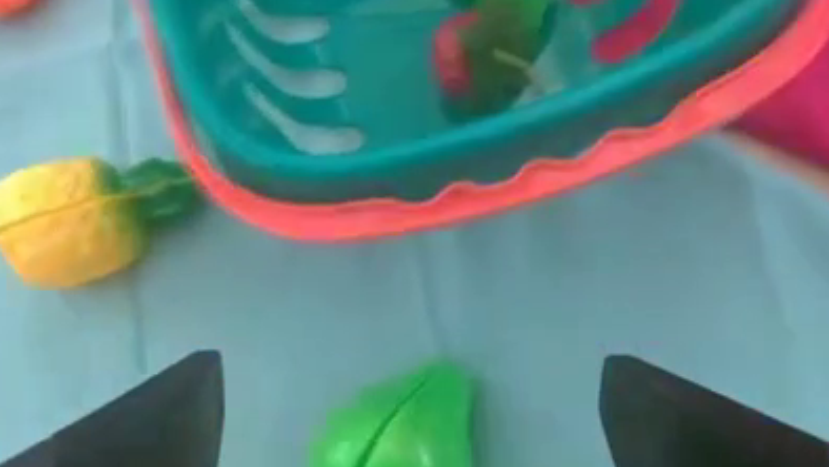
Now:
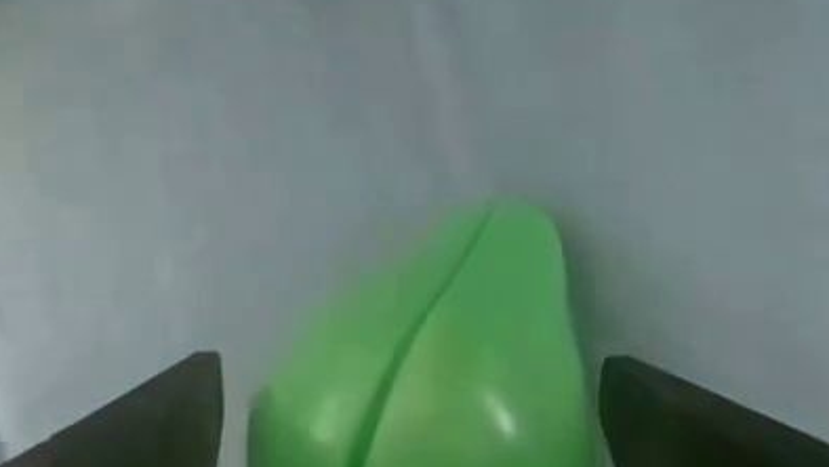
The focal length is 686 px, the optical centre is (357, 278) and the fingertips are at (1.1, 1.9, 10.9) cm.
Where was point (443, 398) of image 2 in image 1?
[402, 448]
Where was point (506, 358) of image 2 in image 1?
[433, 438]
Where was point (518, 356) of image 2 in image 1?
[438, 432]
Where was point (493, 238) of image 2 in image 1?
[434, 382]
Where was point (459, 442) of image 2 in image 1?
[408, 465]
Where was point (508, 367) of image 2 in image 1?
[433, 442]
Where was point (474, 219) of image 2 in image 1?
[428, 373]
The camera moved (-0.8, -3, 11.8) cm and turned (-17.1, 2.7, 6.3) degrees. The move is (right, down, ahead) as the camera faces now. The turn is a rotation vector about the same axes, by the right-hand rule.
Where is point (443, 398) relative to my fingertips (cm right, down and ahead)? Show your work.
In image 1: (402, 448)
Lens distortion: small
Without the rotation = (402, 448) rotated by (17.1, -2.7, -6.3) degrees = (375, 236)
Parallax in y = 236 − 398 = -162 px
Pixels from centre = 236 − 278 = -42 px
Depth = (focal length × move down − pixels from centre × move ahead) / parallax = (686 × (-3) − (-42) × 11.8) / (-162) = (-2058 − (-495.6)) / (-162) = -1562.4 / (-162) = 9.6 cm
Right of the camera = (x − centre x) × depth / focal length = (443 − 357) × 9.6 / 686 = 1.2 cm
Down from the camera = (y − centre y) × depth / focal length = (398 − 278) × 9.6 / 686 = 1.7 cm
Offset = (right, down, depth) − fingertips = (1.2, 1.7, 9.6) − (1.1, 1.9, 10.9) = (0.1, -0.2, -1.3) cm
Between the fingers? yes
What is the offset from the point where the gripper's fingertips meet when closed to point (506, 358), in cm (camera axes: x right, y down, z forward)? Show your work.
In image 1: (433, 438)
Lens distortion: small
Without the rotation = (433, 438) rotated by (17.1, -2.7, -6.3) degrees = (404, 223)
Parallax in y = 223 − 358 = -135 px
Pixels from centre = 223 − 278 = -55 px
Depth = (focal length × move down − pixels from centre × move ahead) / parallax = (686 × (-3) − (-55) × 11.8) / (-135) = (-2058 − (-649)) / (-135) = -1409 / (-135) = 10.4 cm
Right of the camera = (x − centre x) × depth / focal length = (506 − 357) × 10.4 / 686 = 2.3 cm
Down from the camera = (y − centre y) × depth / focal length = (358 − 278) × 10.4 / 686 = 1.2 cm
Offset = (right, down, depth) − fingertips = (2.3, 1.2, 10.4) − (1.1, 1.9, 10.9) = (1.2, -0.7, -0.5) cm
Between the fingers? yes
